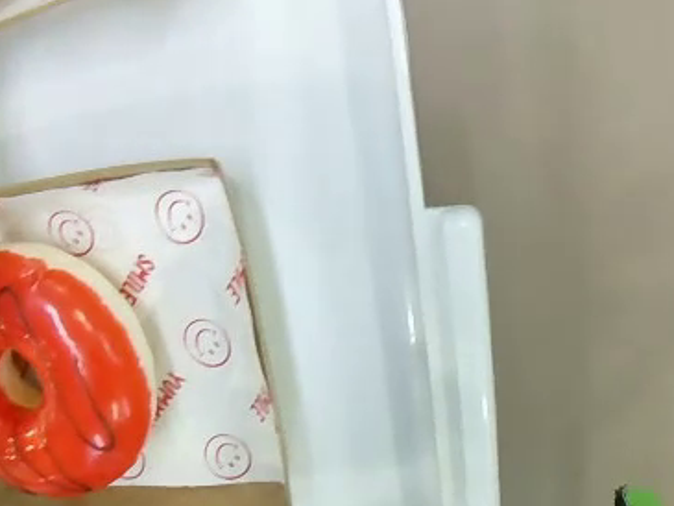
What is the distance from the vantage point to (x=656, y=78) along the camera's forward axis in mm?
198

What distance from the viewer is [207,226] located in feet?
0.673

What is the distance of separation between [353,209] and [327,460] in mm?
87

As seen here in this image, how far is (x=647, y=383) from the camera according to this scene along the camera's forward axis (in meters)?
0.218

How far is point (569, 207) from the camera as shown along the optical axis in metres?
0.207

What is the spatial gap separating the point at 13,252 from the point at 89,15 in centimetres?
8.3

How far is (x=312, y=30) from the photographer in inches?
7.67

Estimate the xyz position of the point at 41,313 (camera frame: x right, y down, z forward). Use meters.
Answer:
(-0.097, 0.018, 0.205)

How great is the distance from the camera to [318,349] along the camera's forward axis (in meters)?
0.215

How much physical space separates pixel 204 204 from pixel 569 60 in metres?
0.123

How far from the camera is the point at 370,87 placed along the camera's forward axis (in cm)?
19.9

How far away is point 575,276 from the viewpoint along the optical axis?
21.1 centimetres

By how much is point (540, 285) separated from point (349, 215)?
6.6cm

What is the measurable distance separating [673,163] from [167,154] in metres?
0.163

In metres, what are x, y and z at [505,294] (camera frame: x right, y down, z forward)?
(0.055, 0.013, 0.213)

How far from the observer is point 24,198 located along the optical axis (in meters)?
0.209

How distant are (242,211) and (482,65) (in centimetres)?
8.6

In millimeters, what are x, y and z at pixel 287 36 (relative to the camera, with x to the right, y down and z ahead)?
(-15, -65, 195)
